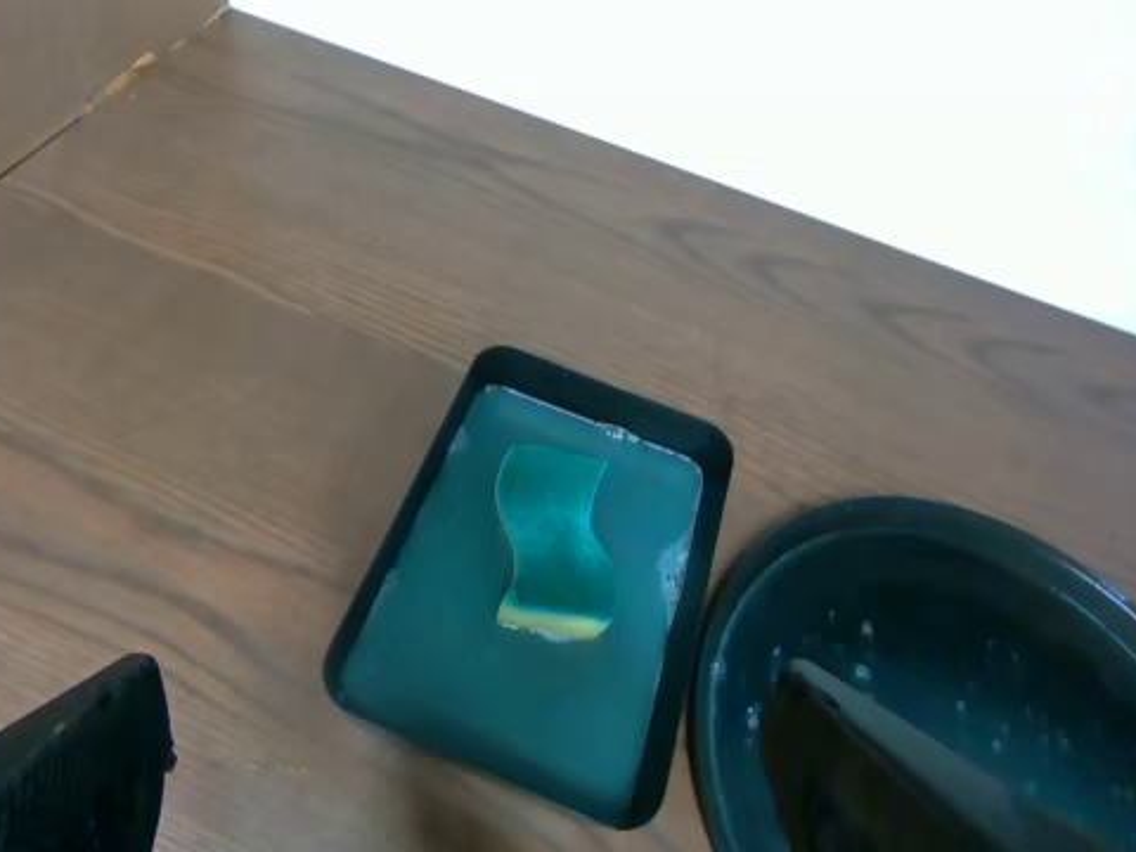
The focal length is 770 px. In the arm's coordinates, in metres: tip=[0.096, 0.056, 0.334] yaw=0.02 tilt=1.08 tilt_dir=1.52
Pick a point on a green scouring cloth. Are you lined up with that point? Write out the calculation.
Green scouring cloth: at (559, 599)
Where the gripper would land if lowered vertically: below the image
Offset right in the image ~ 0.101 m
Offset up in the image ~ 0.152 m
Image right, in the arm's axes = (cos(yaw), sin(yaw)) = (cos(0.02), sin(0.02)) = (1.000, 0.020)
Image up, in the arm's axes = (-sin(yaw), cos(yaw)) = (-0.020, 1.000)
Move = offset right * image right + offset up * image up = 0.101 * (1.000, 0.020) + 0.152 * (-0.020, 1.000) = (0.098, 0.154) m
New position = tip + move = (0.096, 0.056) + (0.098, 0.154) = (0.194, 0.210) m
Length of the move = sqrt(0.098**2 + 0.154**2) = 0.183 m
Lined up (within 0.02 m)? 0.183 >= 0.02, so no
